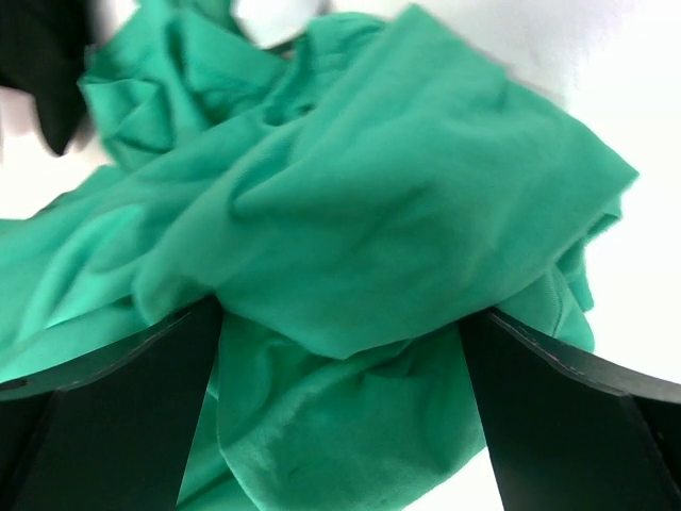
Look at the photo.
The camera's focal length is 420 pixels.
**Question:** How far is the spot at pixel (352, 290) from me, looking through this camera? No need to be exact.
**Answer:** 12 cm.

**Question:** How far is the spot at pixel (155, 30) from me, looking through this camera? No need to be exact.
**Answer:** 17 cm.

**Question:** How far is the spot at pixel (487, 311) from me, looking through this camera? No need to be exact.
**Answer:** 13 cm.

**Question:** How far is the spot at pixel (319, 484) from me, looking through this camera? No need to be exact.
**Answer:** 13 cm.

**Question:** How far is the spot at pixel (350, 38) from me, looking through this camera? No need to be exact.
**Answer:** 15 cm.

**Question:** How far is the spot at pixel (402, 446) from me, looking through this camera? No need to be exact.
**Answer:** 13 cm.

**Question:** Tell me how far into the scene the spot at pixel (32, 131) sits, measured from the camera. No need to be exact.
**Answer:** 26 cm.

